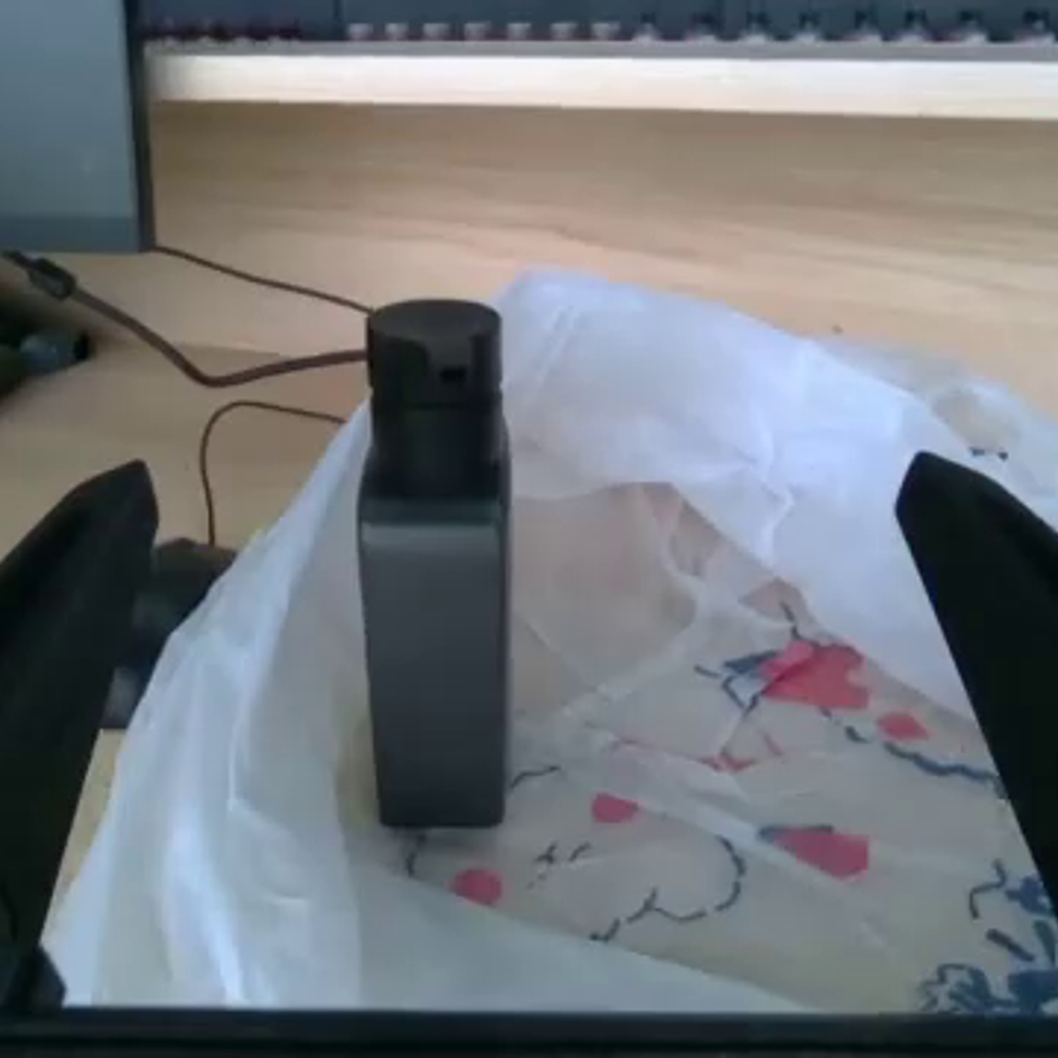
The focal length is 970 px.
I'm about to grab the dark grey bottle located at (433, 603). How wide is it? (in millimetres) Tell me briefly.
roughly 35 mm
How far off is the dark grey bottle located at (433, 603) from whoever took this picture? (in millimetres) Answer in a sentence.
I'd estimate 233 mm.
What is the longest measurement of the dark grey bottle located at (433, 603)? (in millimetres) Tell me briefly.
Best guess, 142 mm.
The white plastic shopping bag located at (792, 471) is how far from the dark grey bottle located at (433, 603)? (in millimetres) Tell me briefly.
~184 mm
